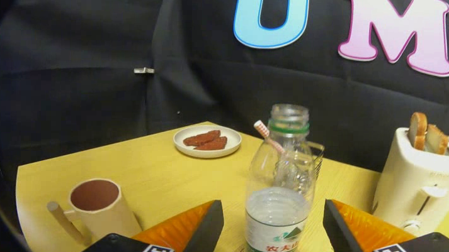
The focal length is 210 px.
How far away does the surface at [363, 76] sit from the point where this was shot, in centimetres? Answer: 43.8 centimetres
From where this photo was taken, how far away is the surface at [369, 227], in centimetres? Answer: 8.1 centimetres
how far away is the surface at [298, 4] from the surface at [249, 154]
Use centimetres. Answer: 55.6 centimetres
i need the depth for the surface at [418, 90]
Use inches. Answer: 13.4 inches
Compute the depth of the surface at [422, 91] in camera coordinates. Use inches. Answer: 13.2 inches
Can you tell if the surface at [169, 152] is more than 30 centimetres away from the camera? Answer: yes
